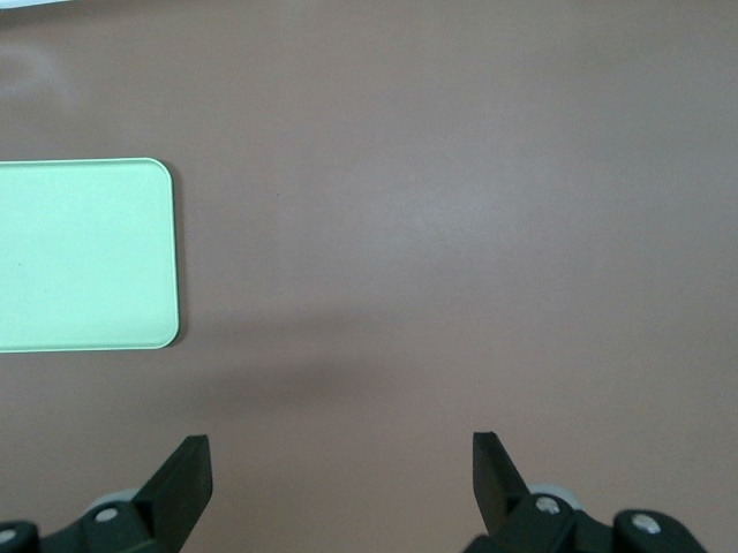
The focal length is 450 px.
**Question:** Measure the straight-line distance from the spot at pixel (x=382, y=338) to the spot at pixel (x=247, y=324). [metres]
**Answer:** Somewhere around 0.191m.

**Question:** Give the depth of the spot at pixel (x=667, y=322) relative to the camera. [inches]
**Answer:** Estimated at 24.6in.

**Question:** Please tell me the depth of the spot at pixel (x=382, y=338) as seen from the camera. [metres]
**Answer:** Maybe 0.629m.

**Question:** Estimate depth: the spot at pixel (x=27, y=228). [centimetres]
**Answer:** It's 61.9cm away.

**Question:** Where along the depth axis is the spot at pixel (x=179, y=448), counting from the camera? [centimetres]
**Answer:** Depth: 13.7cm.

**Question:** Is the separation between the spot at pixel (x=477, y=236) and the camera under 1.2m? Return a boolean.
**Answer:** True

